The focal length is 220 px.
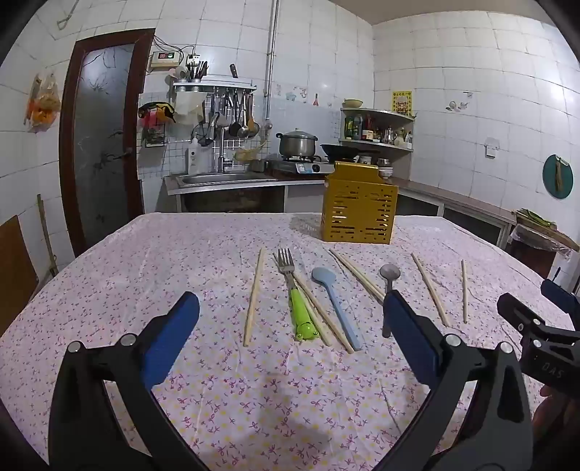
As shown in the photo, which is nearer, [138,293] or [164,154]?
[138,293]

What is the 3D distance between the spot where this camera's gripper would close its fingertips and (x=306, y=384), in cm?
10.1

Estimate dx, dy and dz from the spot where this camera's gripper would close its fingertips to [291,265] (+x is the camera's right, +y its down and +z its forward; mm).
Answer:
(4, 19, 217)

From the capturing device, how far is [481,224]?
1051 mm

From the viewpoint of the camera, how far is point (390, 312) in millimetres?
95

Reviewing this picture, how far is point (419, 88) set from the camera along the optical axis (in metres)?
1.599

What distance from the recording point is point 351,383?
0.157 meters

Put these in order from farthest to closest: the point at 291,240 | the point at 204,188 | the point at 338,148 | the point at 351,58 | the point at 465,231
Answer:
the point at 351,58 → the point at 338,148 → the point at 204,188 → the point at 465,231 → the point at 291,240

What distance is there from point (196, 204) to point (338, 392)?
107.9 centimetres

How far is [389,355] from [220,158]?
4.710 feet

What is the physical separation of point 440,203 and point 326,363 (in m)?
1.493

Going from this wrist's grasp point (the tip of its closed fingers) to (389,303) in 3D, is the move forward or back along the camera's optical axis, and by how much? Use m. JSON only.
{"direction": "back", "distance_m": 0.033}

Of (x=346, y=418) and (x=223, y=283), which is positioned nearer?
(x=346, y=418)

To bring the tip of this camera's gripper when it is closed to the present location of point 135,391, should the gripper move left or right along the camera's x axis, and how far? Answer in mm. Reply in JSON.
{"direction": "left", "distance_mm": 43}

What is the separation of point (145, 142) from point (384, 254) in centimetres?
131.5

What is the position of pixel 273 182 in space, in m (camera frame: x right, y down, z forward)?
(-0.083, -0.252, 1.133)

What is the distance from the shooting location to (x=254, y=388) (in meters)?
0.151

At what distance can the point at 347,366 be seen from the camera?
0.177 meters

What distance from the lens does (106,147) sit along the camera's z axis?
1.022m

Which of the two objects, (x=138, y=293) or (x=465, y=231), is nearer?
(x=138, y=293)

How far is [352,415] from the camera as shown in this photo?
4.92 inches

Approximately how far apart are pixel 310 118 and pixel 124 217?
1682 millimetres

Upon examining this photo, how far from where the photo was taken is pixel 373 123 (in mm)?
1875

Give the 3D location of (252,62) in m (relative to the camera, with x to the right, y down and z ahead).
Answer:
(-0.283, -1.283, 1.335)

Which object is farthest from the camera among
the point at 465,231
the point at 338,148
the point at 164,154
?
the point at 338,148

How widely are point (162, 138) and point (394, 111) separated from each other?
84.85 inches

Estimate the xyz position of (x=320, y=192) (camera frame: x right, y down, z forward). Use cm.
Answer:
(20.0, -24.4, 141.1)
